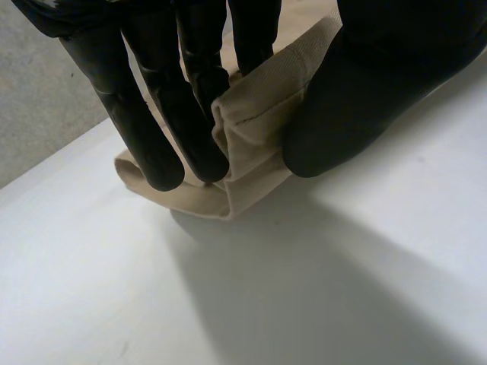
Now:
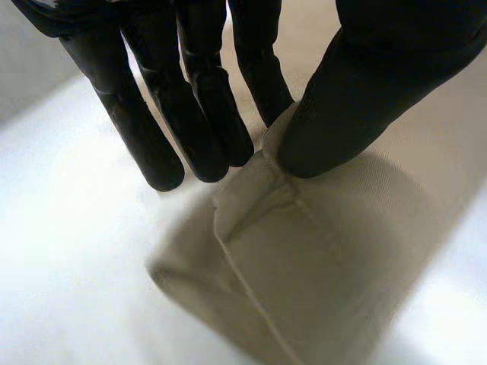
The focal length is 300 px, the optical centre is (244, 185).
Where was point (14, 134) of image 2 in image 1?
[87, 142]
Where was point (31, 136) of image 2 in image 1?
[103, 142]
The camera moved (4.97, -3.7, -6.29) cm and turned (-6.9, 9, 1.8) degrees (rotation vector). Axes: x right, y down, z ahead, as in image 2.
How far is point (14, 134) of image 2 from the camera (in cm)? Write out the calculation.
Match in image 1: (87, 142)
Lens distortion: small
Corrected for the turn = (87, 142) rotated by (6.9, -9, -1.8) degrees = (14, 104)
Parallax in y = 104 - 134 = -30 px
Pixels from centre = 104 - 185 = -81 px
Depth = (focal length * move down - pixels from centre * move ahead) / parallax = (300 * (-3.7) - (-81) * (-6.29)) / (-30) = (-1110 - 509.49) / (-30) = -1619.49 / (-30) = 54.0 cm
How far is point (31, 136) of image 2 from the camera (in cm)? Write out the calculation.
Match in image 1: (103, 142)
Lens distortion: small
Corrected for the turn = (103, 142) rotated by (6.9, -9, -1.8) degrees = (33, 104)
Parallax in y = 104 - 136 = -32 px
Pixels from centre = 104 - 185 = -81 px
Depth = (focal length * move down - pixels from centre * move ahead) / parallax = (300 * (-3.7) - (-81) * (-6.29)) / (-32) = (-1110 - 509.49) / (-32) = -1619.49 / (-32) = 50.6 cm
